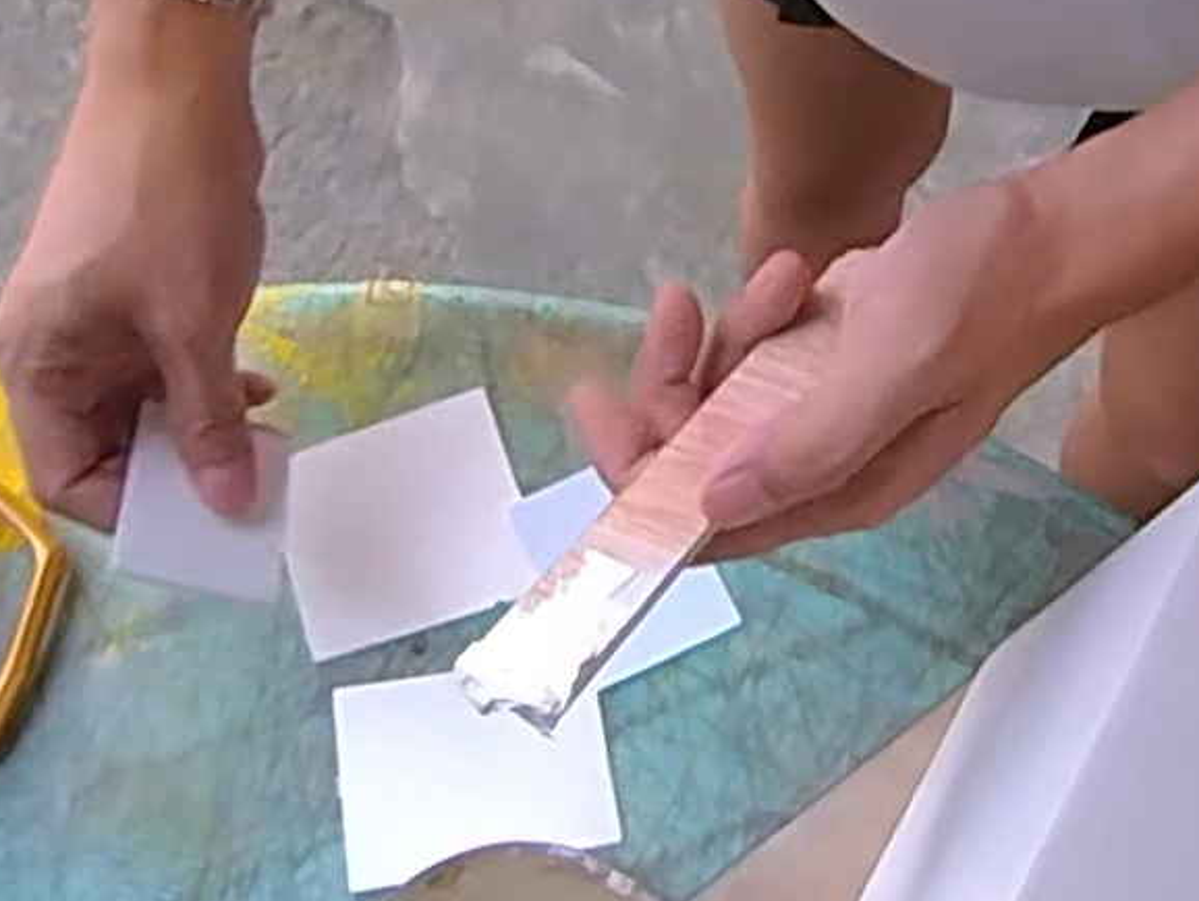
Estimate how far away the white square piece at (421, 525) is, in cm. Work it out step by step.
Edge pixels: (285, 564), (519, 487)
Physical span ≈ 8.6 cm
Span in the image = √((519 − 285)² + (564 − 487)²) = 246 px
Focal length ≈ 1430 px
Depth = focal length × physical span / span in the image = 1430 × 8.6 / 246 = 50.0 cm
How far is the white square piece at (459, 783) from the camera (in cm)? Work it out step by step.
Edge pixels: (338, 785), (614, 785)
Physical span ≈ 9.4 cm
Span in the image = 614 − 338 = 276 px
Depth = focal length × physical span / span in the image = 1430 × 9.4 / 276 = 48.7 cm
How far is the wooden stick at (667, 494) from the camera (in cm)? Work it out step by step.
Edge pixels: (836, 323), (474, 703)
Physical span ≈ 12.3 cm
Span in the image = √((836 − 474)² + (703 − 323)²) = 525 px
Depth = focal length × physical span / span in the image = 1430 × 12.3 / 525 = 33.5 cm
